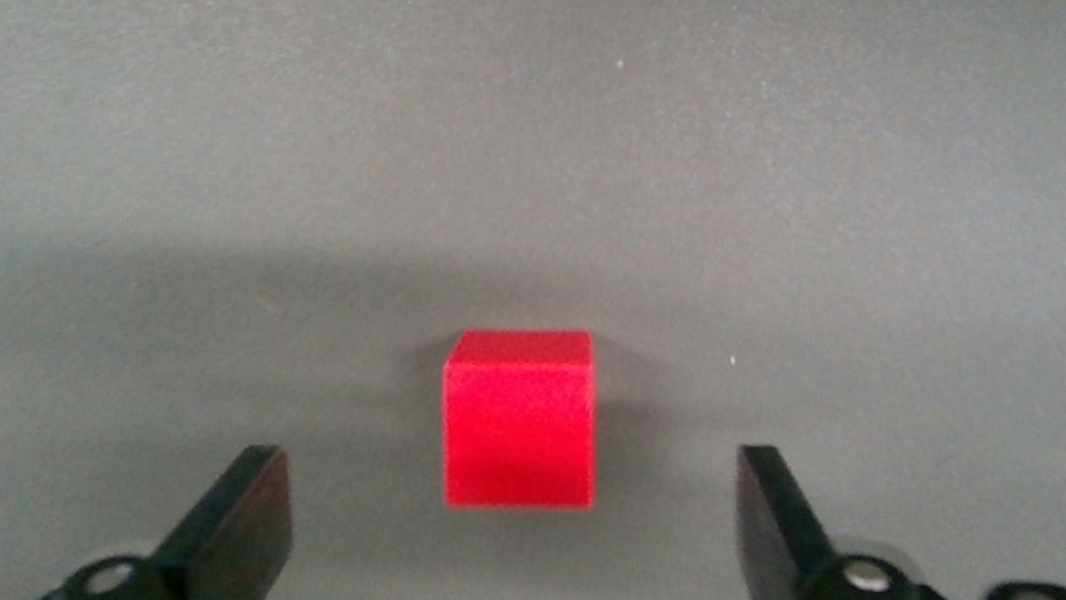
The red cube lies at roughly 0.19 meters from the camera.
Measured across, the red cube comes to 0.04 meters.
